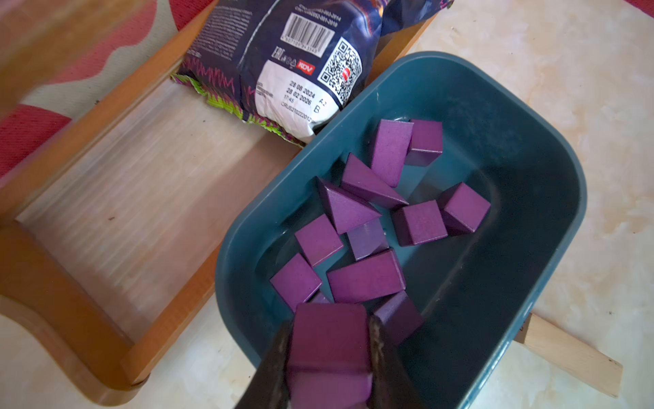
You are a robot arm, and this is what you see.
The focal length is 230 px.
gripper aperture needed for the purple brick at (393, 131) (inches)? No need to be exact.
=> around 1 in
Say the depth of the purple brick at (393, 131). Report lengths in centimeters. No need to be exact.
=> around 19 cm
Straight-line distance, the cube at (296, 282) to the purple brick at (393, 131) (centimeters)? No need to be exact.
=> around 14 cm
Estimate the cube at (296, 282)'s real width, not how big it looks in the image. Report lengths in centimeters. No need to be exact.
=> around 3 cm
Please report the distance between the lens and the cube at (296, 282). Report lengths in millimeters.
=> around 170 mm
